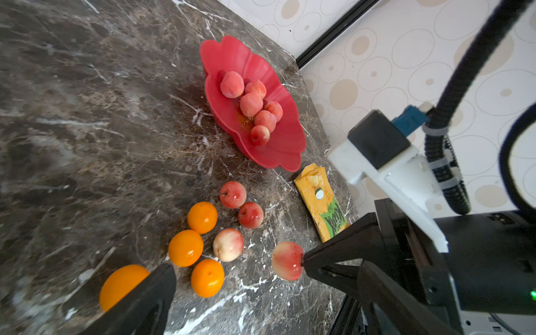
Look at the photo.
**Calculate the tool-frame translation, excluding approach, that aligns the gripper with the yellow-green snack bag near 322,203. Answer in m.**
0.129 meters to the right, 0.174 meters down

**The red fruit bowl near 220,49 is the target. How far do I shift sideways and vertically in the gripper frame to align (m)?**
0.075 meters to the left, 0.111 meters up

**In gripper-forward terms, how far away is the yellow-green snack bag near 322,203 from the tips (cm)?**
around 28.5 centimeters

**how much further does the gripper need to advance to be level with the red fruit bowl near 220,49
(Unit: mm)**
around 301 millimeters

